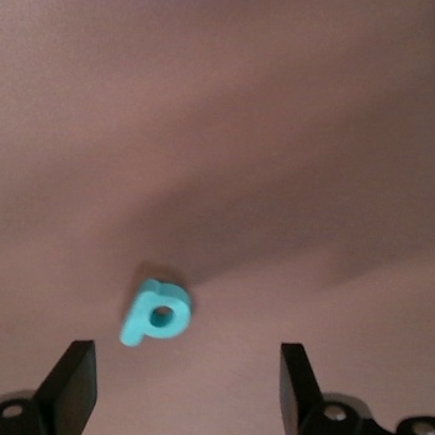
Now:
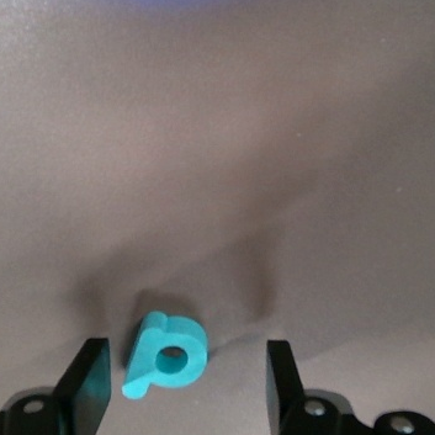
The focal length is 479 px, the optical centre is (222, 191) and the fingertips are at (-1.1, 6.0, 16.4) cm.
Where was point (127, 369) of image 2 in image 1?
[124, 322]
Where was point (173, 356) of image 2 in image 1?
[163, 313]
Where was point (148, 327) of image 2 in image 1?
[144, 290]
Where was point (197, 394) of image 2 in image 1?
[180, 343]
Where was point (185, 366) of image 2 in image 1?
[173, 321]
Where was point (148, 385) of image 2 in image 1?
[142, 335]
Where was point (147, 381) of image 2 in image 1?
[141, 332]
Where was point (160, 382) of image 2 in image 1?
[152, 333]
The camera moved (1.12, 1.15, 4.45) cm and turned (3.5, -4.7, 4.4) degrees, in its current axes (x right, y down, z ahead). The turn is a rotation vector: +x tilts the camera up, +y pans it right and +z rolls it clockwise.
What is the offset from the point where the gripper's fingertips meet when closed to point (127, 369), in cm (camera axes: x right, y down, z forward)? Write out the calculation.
Same point in image 1: (124, 322)
Lens distortion: small
Without the rotation = (124, 322) rotated by (-3.5, 4.7, -4.4) degrees = (174, 358)
Parallax in x = 174 − 127 = 47 px
Pixels from centre = 174 − 222 = -48 px
Depth = (focal length × move right − pixels from centre × move ahead) / parallax = (479 × 1.12 − (-48) × 4.45) / 47 = (536.48 − (-213.6)) / 47 = 750.08 / 47 = 16.0 cm
Right of the camera = (x − centre x) × depth / focal length = (127 − 222) × 16.0 / 479 = -3.2 cm
Down from the camera = (y − centre y) × depth / focal length = (369 − 191) × 16.0 / 479 = 5.9 cm
From the fingertips = (right, down, depth) − fingertips = (-3.2, 5.9, 16.0) − (-1.1, 6.0, 16.4) = (-2.1, -0.1, -0.4) cm
Between the fingers? maybe
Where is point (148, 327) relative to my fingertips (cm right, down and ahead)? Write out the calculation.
Same point in image 1: (144, 290)
Lens distortion: small
Without the rotation = (144, 290) rotated by (-3.5, 4.7, -4.4) degrees = (192, 324)
Parallax in x = 192 − 148 = 44 px
Pixels from centre = 192 − 222 = -30 px
Depth = (focal length × move right − pixels from centre × move ahead) / parallax = (479 × 1.12 − (-30) × 4.45) / 44 = (536.48 − (-133.5)) / 44 = 669.98 / 44 = 15.2 cm
Right of the camera = (x − centre x) × depth / focal length = (148 − 222) × 15.2 / 479 = -2.3 cm
Down from the camera = (y − centre y) × depth / focal length = (327 − 191) × 15.2 / 479 = 4.3 cm
From the fingertips = (right, down, depth) − fingertips = (-2.3, 4.3, 15.2) − (-1.1, 6.0, 16.4) = (-1.2, -1.7, -1.2) cm
Between the fingers? maybe
